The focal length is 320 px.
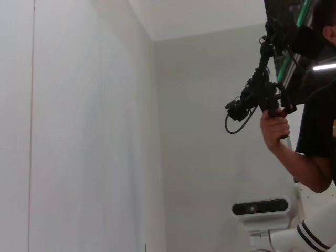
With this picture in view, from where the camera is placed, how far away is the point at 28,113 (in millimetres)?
644

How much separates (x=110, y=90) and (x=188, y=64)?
79.5cm

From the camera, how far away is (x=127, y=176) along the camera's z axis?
1146 millimetres

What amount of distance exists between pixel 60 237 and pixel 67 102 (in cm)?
31.8

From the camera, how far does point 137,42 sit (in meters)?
1.482

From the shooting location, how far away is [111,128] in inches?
41.68

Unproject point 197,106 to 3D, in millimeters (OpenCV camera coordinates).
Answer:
(178, -114, 1714)

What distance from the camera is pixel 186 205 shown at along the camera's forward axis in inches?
63.36

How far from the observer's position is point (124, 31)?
4.297ft

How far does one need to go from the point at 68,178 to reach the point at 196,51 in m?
1.226

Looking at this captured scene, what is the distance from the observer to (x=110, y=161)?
3.332ft

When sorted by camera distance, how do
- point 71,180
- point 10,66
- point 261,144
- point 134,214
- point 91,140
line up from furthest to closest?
point 261,144 → point 134,214 → point 91,140 → point 71,180 → point 10,66

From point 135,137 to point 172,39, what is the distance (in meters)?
0.774

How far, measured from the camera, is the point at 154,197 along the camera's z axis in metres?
1.459

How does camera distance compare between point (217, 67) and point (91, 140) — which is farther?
point (217, 67)

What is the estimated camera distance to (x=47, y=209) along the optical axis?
667 millimetres

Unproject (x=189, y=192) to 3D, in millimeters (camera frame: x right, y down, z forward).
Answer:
(126, 327, 1622)

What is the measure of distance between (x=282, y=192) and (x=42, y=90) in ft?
4.103

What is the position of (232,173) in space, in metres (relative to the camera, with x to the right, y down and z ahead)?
(0.342, 0.234, 1.606)

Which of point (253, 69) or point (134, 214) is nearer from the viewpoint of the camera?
point (134, 214)

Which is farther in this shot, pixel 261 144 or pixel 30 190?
pixel 261 144

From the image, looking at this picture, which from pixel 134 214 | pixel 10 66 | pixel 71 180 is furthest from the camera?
pixel 134 214

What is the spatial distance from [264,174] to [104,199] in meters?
0.925
